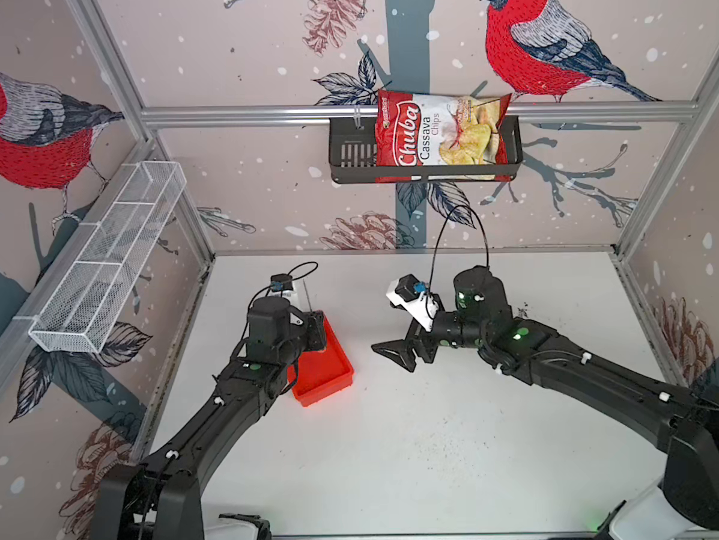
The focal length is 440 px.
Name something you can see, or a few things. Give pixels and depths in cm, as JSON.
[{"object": "white wire mesh basket", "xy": [118, 246], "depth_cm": 81.5}]
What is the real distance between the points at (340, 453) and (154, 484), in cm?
47.3
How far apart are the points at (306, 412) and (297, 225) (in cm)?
52.1
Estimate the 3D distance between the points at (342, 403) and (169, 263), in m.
0.588
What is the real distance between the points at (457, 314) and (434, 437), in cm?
33.6
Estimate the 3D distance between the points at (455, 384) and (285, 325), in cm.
44.7
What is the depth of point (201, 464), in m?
0.465
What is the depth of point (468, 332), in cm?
66.4
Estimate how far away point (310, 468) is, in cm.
85.6
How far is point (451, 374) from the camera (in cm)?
98.5
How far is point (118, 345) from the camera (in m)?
0.898
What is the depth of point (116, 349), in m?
0.892
